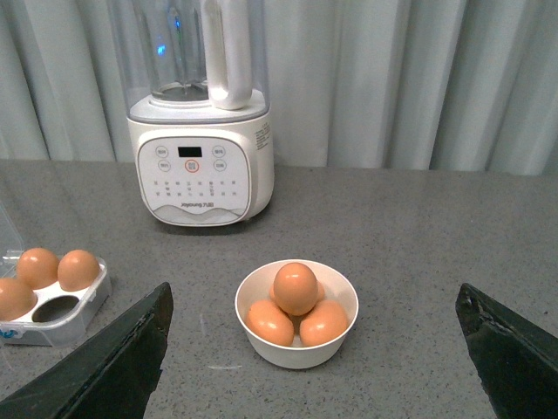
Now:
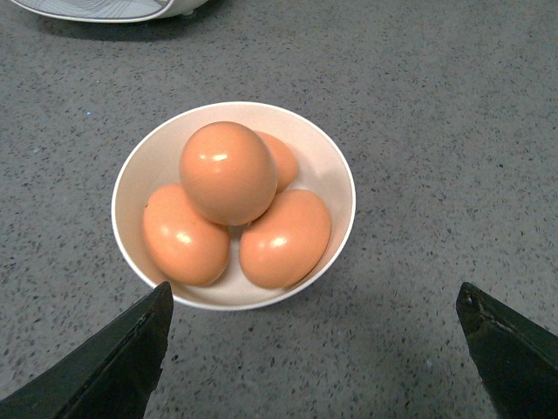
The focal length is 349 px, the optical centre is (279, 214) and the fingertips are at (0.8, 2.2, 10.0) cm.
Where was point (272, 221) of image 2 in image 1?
[316, 313]
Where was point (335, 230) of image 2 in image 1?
[348, 317]
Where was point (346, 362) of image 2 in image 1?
[368, 397]
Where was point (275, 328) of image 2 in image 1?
[323, 381]
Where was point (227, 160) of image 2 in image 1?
[298, 277]
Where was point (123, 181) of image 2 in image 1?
[238, 297]
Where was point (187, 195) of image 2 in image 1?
[274, 299]
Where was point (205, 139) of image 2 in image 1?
[287, 269]
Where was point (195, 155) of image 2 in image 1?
[283, 276]
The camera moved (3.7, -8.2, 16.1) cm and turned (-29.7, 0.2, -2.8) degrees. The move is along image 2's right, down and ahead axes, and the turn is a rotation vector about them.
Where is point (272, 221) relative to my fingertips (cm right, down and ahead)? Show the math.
Same point in image 1: (316, 313)
Lens distortion: small
Corrected for the turn = (316, 313) rotated by (29.7, -0.2, 2.8) degrees = (314, 130)
Shift in y = 130 - 221 = -91 px
Pixels from centre = 130 - 214 = -84 px
Depth = (focal length * move down - pixels from centre * move ahead) / shift = (349 * (-8.2) - (-84) * 16.1) / (-91) = (-2861.8 - (-1352.4)) / (-91) = -1509.4 / (-91) = 16.6 cm
Right of the camera = (x - centre x) * depth / focal length = (272 - 279) * 16.6 / 349 = -0.3 cm
Down from the camera = (y - centre y) * depth / focal length = (221 - 214) * 16.6 / 349 = 0.3 cm
From the fingertips = (right, down, depth) - fingertips = (-0.3, 0.3, 16.6) - (0.8, 2.2, 10.0) = (-1.1, -1.9, 6.6) cm
Between the fingers? no
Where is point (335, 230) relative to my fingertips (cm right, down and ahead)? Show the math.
Same point in image 1: (348, 317)
Lens distortion: small
Corrected for the turn = (348, 317) rotated by (29.7, -0.2, 2.8) degrees = (345, 135)
Shift in y = 135 - 230 = -95 px
Pixels from centre = 135 - 214 = -79 px
Depth = (focal length * move down - pixels from centre * move ahead) / shift = (349 * (-8.2) - (-79) * 16.1) / (-95) = (-2861.8 - (-1271.9)) / (-95) = -1589.9 / (-95) = 16.7 cm
Right of the camera = (x - centre x) * depth / focal length = (335 - 279) * 16.7 / 349 = 2.7 cm
Down from the camera = (y - centre y) * depth / focal length = (230 - 214) * 16.7 / 349 = 0.8 cm
From the fingertips = (right, down, depth) - fingertips = (2.7, 0.8, 16.7) - (0.8, 2.2, 10.0) = (1.9, -1.4, 6.7) cm
Between the fingers? no
